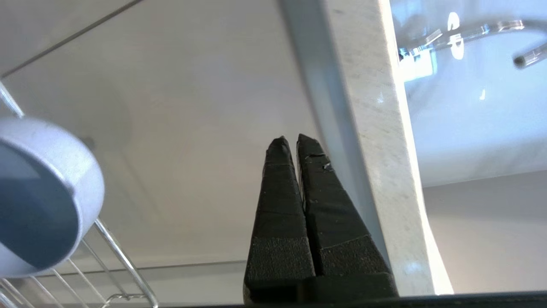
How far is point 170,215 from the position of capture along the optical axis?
34.7 centimetres

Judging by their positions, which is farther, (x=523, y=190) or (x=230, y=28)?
(x=523, y=190)

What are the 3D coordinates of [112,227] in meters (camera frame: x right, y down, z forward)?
(-0.216, 0.095, 0.382)

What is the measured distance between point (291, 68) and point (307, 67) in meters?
0.013

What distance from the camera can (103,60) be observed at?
0.260 meters

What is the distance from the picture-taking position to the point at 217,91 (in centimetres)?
25.4

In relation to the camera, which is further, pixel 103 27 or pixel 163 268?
pixel 163 268

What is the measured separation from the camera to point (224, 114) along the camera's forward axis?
0.265m

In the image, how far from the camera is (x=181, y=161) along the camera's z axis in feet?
0.993

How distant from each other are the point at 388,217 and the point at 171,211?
0.250 m

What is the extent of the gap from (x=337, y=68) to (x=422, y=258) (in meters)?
0.228

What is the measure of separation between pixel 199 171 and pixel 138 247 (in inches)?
6.96

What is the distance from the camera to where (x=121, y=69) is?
261 mm

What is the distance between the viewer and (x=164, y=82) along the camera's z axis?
0.853 ft

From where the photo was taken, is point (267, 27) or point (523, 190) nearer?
point (267, 27)

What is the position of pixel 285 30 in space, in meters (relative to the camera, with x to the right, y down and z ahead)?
(0.012, -0.100, 0.218)

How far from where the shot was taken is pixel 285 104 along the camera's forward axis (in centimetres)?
24.8

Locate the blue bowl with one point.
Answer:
(39,201)
